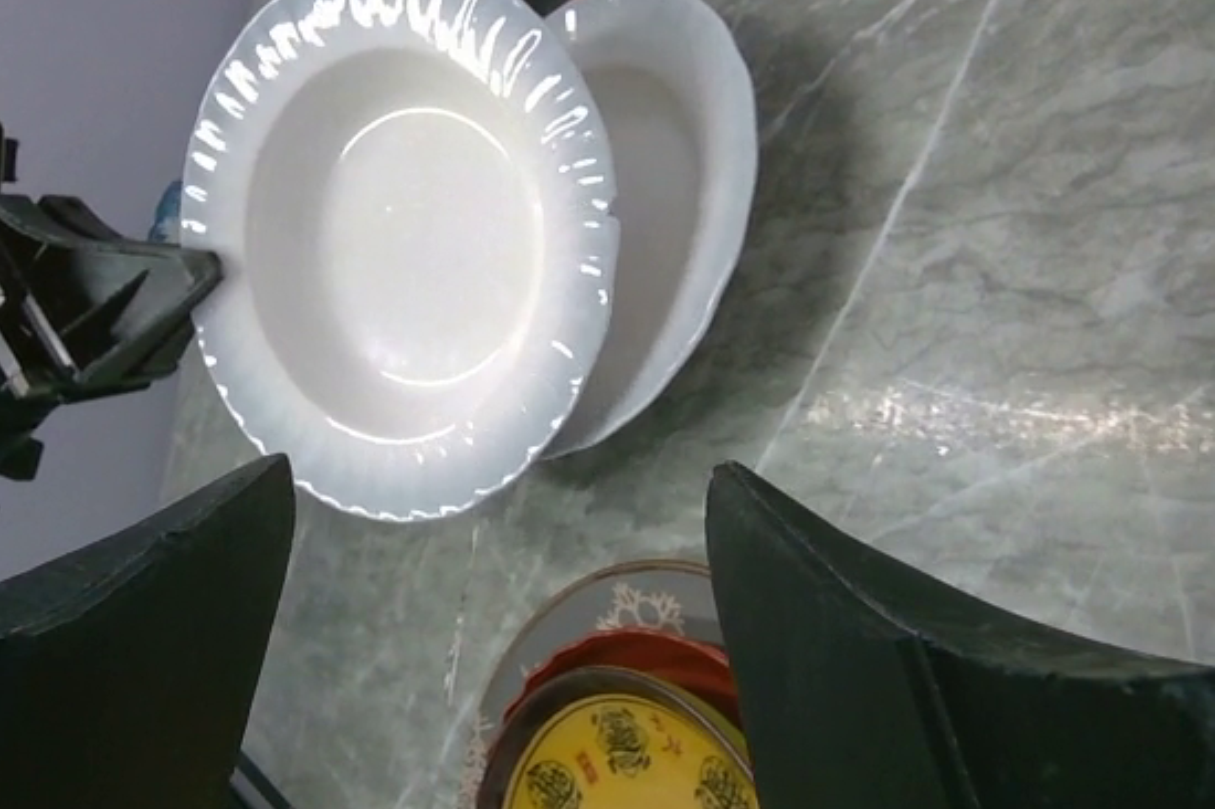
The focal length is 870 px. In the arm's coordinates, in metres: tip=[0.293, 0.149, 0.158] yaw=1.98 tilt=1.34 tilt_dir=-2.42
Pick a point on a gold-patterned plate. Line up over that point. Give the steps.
Gold-patterned plate: at (619, 801)
Where the gripper would land: (940, 541)
Offset right in the picture ≈ -0.103 m
Offset up in the picture ≈ -0.075 m
Picture right, in the arm's axes = (cos(yaw), sin(yaw)) = (cos(1.98), sin(1.98)) = (-0.398, 0.917)
Picture up, in the arm's axes = (-sin(yaw), cos(yaw)) = (-0.917, -0.398)
Move = offset right · picture right + offset up · picture up = -0.103 · (-0.398, 0.917) + (-0.075) · (-0.917, -0.398) = (0.110, -0.065) m
New position = tip + move = (0.293, 0.149) + (0.110, -0.065) = (0.403, 0.084) m
Length of the move = √(0.110² + (-0.065)²) = 0.128 m
Lined up to begin with (within 0.02 m)? 0.128 ≥ 0.02, so no
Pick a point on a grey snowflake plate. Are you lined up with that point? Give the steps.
Grey snowflake plate: at (657, 595)
Where the gripper would land: (940, 541)
Offset right in the picture ≈ -0.084 m
Offset up in the picture ≈ -0.012 m
Picture right, in the arm's axes = (cos(yaw), sin(yaw)) = (cos(1.98), sin(1.98)) = (-0.398, 0.917)
Picture up, in the arm's axes = (-sin(yaw), cos(yaw)) = (-0.917, -0.398)
Move = offset right · picture right + offset up · picture up = -0.084 · (-0.398, 0.917) + (-0.012) · (-0.917, -0.398) = (0.044, -0.072) m
New position = tip + move = (0.293, 0.149) + (0.044, -0.072) = (0.337, 0.077) m
Length of the move = √(0.044² + (-0.072)²) = 0.084 m
Lined up (within 0.02 m)? 0.084 ≥ 0.02, so no
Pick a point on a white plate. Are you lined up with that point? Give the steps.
White plate: at (403, 182)
Where the gripper would land: (940, 541)
Offset right in the picture ≈ -0.150 m
Offset up in the picture ≈ 0.147 m
Picture right, in the arm's axes = (cos(yaw), sin(yaw)) = (cos(1.98), sin(1.98)) = (-0.398, 0.917)
Picture up, in the arm's axes = (-sin(yaw), cos(yaw)) = (-0.917, -0.398)
Move = offset right · picture right + offset up · picture up = -0.150 · (-0.398, 0.917) + 0.147 · (-0.917, -0.398) = (-0.075, -0.196) m
New position = tip + move = (0.293, 0.149) + (-0.075, -0.196) = (0.218, -0.047) m
Length of the move = √((-0.075)² + (-0.196)²) = 0.210 m
Lined up (within 0.02 m)? 0.210 ≥ 0.02, so no
